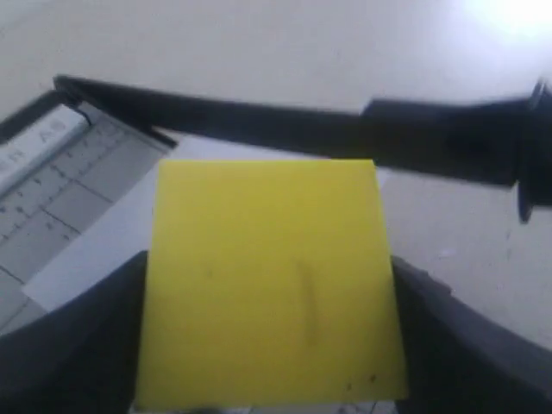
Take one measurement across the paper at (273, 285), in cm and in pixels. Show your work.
Actual size ≈ 6.0 cm
Edge pixels: (147, 285), (392, 285)
Apparent size = 392 − 147 = 245 px
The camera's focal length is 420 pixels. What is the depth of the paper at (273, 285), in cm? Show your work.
Depth = focal length × actual size / apparent size = 420 × 6.0 / 245 = 10.3 cm
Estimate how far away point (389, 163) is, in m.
0.157
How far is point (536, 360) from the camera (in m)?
0.072
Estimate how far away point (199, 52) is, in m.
0.330
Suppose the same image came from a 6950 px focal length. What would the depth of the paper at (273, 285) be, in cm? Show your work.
Depth = focal length × actual size / apparent size = 6950 × 6.0 / 245 = 170.2 cm
